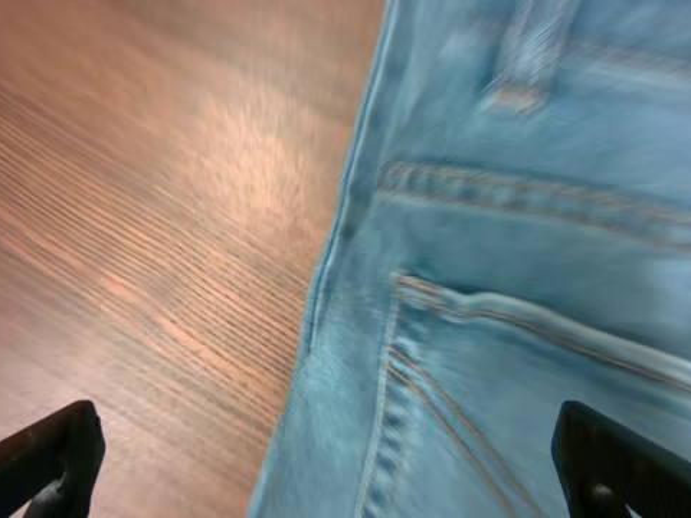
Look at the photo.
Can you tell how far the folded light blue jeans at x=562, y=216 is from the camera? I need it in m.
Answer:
0.181 meters
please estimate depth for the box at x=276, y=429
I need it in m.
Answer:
Box not visible
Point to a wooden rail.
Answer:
Not in frame
